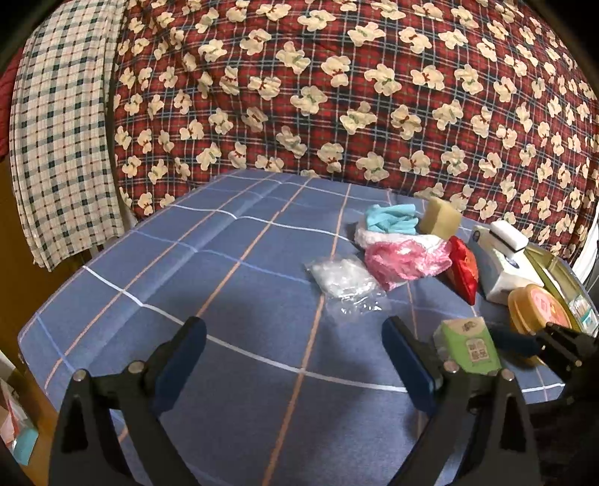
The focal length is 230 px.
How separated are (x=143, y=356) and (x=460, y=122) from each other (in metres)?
0.62

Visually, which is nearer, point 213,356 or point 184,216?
point 213,356

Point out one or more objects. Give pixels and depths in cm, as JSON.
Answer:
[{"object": "red flowered quilt", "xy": [337, 93], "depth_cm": 37.4}, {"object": "plastic bag", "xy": [344, 280], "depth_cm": 19.6}, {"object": "tissue pack", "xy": [467, 345], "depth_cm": 12.5}]

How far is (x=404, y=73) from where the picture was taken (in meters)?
0.31

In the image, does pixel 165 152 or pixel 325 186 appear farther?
pixel 165 152

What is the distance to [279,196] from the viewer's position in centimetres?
39.1

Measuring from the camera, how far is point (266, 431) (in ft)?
0.34

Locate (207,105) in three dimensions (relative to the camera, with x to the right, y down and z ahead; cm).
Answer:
(-22.2, -38.9, 47.1)

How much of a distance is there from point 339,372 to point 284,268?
117 millimetres

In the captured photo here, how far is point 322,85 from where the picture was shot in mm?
369

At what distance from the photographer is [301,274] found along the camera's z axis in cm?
22.4

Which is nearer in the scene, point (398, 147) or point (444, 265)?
point (444, 265)

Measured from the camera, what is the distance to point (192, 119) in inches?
19.77

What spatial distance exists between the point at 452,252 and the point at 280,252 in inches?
7.63

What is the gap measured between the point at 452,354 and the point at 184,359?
171 millimetres

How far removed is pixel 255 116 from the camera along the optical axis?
0.45 m

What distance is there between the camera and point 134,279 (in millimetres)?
188

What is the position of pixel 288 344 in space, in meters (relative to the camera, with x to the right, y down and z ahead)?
(-0.004, 0.065, 0.158)
